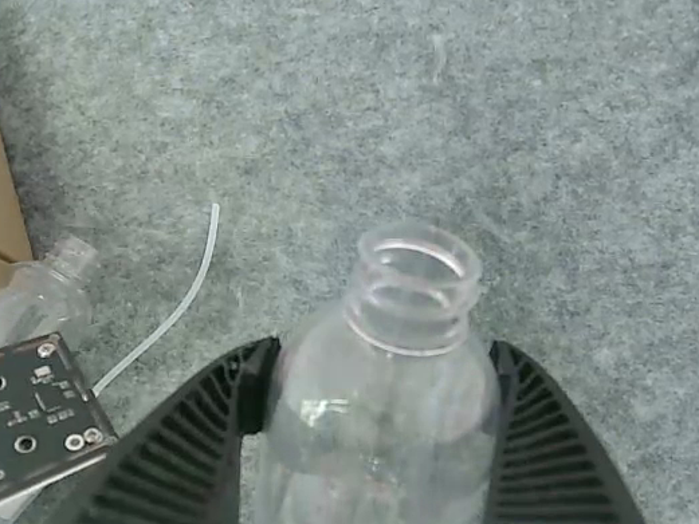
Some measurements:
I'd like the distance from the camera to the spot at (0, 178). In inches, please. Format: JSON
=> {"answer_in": 11.0}
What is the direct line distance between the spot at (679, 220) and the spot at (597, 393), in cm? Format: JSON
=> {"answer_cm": 9.3}
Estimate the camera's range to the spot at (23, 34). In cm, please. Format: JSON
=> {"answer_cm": 33.0}
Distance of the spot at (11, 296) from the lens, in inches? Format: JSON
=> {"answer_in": 10.7}
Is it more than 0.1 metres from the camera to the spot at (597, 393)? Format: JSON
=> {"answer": true}
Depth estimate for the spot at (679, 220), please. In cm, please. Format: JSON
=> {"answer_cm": 28.0}
